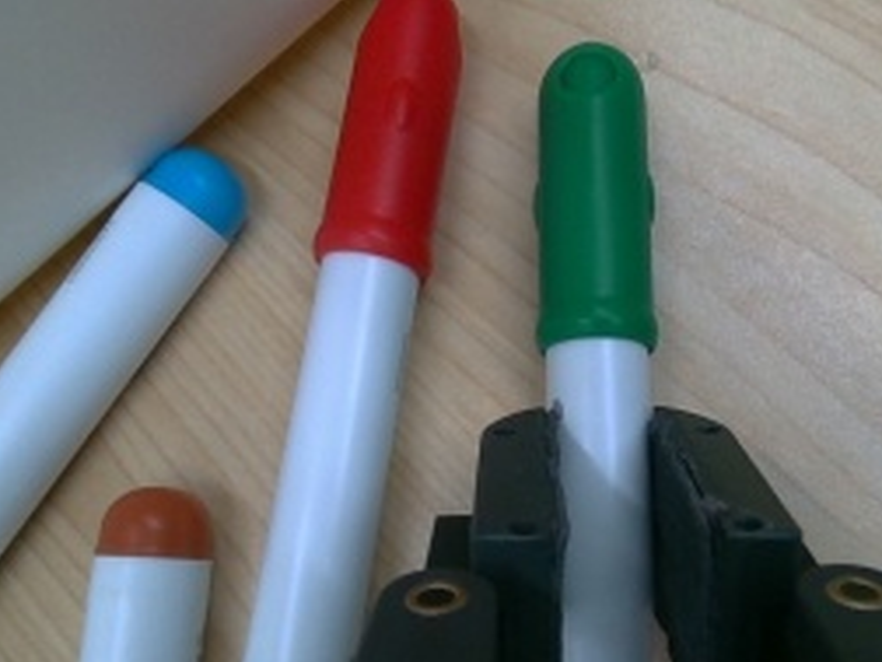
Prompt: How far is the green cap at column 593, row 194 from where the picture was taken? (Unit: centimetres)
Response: 8.9

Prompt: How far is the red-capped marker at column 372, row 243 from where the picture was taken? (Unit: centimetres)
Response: 10.7

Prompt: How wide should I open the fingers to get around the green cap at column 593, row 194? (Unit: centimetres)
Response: 1.4

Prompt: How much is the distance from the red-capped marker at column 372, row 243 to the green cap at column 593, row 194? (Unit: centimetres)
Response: 3.5

